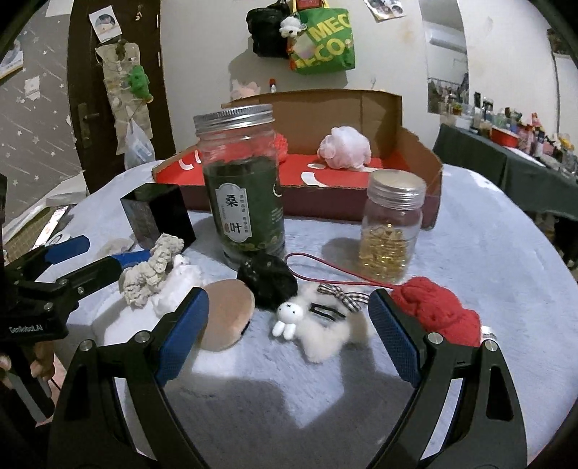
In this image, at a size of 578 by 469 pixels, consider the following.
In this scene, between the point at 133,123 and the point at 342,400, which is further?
the point at 133,123

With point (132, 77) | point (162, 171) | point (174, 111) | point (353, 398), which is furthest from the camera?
point (174, 111)

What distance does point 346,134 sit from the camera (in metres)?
0.336

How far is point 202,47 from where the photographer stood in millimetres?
1014

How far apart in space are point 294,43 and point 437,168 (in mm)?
1063

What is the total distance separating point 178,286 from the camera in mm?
151

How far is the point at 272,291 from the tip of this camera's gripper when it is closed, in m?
0.011

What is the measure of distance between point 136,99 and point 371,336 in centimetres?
156.9

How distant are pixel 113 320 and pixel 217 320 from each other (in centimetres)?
10.3

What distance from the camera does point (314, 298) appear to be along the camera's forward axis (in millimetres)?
138

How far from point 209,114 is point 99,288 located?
13.2 centimetres

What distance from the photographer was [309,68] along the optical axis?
34.92 inches

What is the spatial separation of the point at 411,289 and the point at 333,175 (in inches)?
9.92

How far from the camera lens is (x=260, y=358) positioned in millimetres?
115

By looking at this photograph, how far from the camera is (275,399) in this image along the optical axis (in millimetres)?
93

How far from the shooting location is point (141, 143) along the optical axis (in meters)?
1.013

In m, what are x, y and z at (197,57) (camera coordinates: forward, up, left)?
(1.064, 1.142, 0.594)

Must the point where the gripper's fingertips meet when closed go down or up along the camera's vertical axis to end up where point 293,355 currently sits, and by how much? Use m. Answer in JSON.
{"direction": "down", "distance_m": 0.037}

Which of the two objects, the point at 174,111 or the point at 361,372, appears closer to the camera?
the point at 361,372

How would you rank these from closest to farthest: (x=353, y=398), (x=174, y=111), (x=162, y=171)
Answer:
1. (x=353, y=398)
2. (x=162, y=171)
3. (x=174, y=111)

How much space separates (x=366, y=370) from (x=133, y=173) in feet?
2.171

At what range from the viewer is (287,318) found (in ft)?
0.400

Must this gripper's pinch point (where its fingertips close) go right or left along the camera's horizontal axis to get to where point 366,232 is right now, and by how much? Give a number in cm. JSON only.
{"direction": "right", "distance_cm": 5.4}

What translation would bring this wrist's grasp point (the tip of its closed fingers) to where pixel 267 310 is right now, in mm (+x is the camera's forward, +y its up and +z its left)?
(16, -18, 15)

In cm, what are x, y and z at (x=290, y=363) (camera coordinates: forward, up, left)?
(11.1, -7.6, -0.2)

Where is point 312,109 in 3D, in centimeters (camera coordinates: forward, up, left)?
(39.5, 23.8, -4.9)
